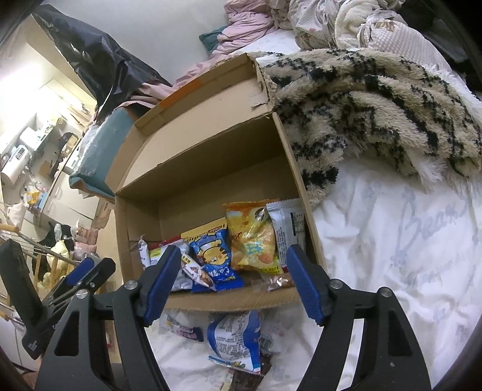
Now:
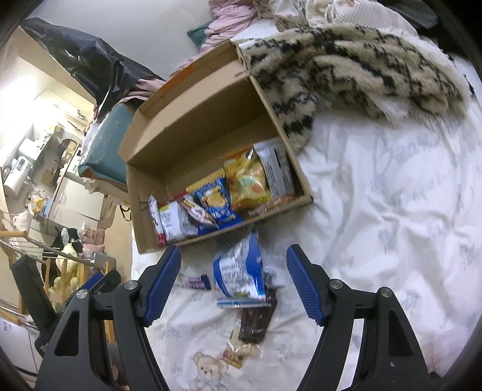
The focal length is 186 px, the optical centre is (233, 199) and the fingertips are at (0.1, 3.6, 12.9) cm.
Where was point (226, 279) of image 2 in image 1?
[221, 348]
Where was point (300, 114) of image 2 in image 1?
[325, 164]
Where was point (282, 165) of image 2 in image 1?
[297, 233]
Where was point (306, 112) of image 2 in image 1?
[333, 162]
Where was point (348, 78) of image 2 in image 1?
[391, 129]
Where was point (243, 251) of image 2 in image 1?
[242, 326]
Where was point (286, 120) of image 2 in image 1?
[306, 167]
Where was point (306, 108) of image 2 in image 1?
[333, 157]
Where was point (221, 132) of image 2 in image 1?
[227, 171]
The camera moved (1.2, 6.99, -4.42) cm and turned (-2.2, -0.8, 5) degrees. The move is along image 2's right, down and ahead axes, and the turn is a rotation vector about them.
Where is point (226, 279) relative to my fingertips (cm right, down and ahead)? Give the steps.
In image 1: (221, 348)
Lens distortion: too large to triangulate
Depth by eye ≈ 21.7 cm
Right of the camera ≈ -0.8 cm
Down from the camera ≈ 9.9 cm
From the fingertips = (right, down, depth) − fingertips = (-0.8, 9.9, 21.7) − (0.1, 3.6, 12.9) = (-0.9, 6.3, 8.8) cm
Between the fingers? no
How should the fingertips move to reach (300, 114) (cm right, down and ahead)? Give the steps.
In image 1: (325, 164)
Lens distortion: too large to triangulate
Depth by eye ≈ 25.5 cm
Right of the camera ≈ 10.4 cm
Down from the camera ≈ -13.4 cm
From the fingertips = (right, down, depth) − fingertips = (10.4, -13.4, 25.5) − (0.1, 3.6, 12.9) = (10.3, -17.0, 12.6) cm
Between the fingers? no
